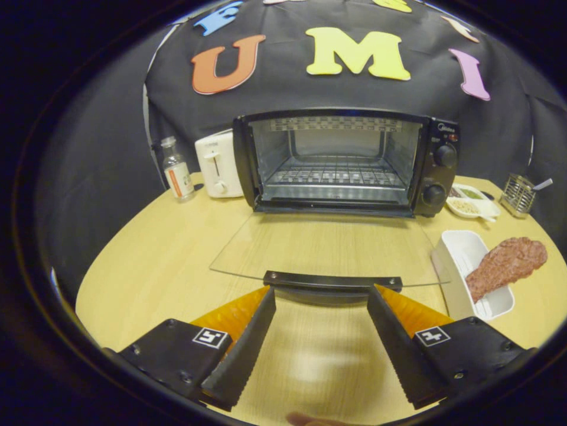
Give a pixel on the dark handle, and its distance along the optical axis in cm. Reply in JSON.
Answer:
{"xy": [332, 281], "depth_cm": 16.6}

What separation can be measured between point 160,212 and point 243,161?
0.33 m

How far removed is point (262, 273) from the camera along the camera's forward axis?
0.23 meters

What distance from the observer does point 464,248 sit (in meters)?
0.17

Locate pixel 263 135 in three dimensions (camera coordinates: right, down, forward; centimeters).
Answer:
(-4.0, -14.9, 30.4)

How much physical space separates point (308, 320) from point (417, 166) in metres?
0.27

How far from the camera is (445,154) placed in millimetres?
179

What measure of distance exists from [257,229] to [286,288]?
156 mm

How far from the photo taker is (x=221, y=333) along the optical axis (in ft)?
0.24

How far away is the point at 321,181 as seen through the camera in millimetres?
330

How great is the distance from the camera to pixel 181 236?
1.102 feet

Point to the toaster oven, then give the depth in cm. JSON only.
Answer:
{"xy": [346, 163], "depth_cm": 40.5}

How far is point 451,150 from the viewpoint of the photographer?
173 mm

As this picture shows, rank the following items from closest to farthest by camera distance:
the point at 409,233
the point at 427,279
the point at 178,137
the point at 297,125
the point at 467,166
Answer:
the point at 427,279 < the point at 409,233 < the point at 297,125 < the point at 467,166 < the point at 178,137

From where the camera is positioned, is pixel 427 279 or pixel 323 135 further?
pixel 323 135

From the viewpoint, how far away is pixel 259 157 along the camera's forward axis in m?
0.30

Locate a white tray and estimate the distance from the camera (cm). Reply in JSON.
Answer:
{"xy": [465, 260], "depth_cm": 16.6}

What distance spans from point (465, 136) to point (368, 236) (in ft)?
2.04

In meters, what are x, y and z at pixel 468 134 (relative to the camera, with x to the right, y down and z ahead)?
(0.622, -0.341, 0.382)

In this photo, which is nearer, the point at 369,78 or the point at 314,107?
the point at 314,107
